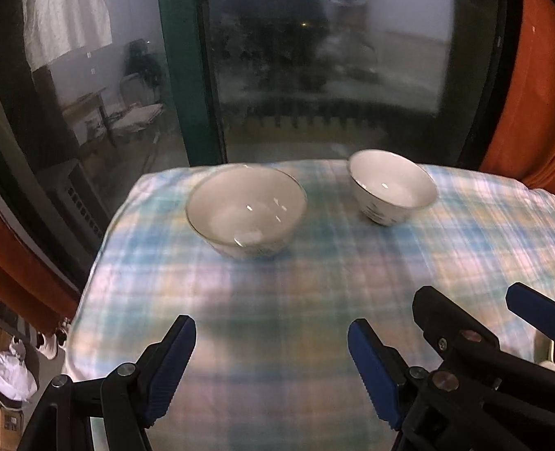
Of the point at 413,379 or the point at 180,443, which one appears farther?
the point at 180,443

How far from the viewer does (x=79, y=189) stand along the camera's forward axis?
2.846 ft

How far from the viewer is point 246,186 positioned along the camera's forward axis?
0.30 m

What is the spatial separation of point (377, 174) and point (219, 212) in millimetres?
223

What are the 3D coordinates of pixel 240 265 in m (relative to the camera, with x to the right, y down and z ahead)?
(-0.042, 0.045, 0.281)

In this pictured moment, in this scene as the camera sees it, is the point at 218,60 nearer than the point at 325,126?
Yes

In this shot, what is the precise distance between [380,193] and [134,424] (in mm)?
365

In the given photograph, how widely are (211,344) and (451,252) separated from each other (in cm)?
33.4

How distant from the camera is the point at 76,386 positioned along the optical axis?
0.05m

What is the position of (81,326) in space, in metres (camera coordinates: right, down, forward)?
(-0.233, 0.112, 0.213)

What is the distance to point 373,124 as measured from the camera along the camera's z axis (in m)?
0.56

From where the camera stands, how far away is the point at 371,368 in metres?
0.08

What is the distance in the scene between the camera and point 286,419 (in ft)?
0.55

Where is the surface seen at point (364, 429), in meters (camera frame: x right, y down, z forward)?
(0.080, 0.176, 0.159)

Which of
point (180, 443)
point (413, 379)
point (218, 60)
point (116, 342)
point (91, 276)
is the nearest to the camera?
point (413, 379)

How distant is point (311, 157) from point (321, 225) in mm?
359

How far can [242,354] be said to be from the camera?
0.688 feet

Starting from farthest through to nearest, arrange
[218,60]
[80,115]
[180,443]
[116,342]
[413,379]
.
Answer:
[80,115]
[218,60]
[116,342]
[180,443]
[413,379]

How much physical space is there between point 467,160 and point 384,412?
30.76 inches

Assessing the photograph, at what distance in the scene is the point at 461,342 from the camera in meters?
0.06

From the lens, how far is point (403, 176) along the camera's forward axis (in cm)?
32.9

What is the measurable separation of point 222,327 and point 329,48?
21.32 inches

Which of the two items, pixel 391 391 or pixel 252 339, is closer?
pixel 391 391
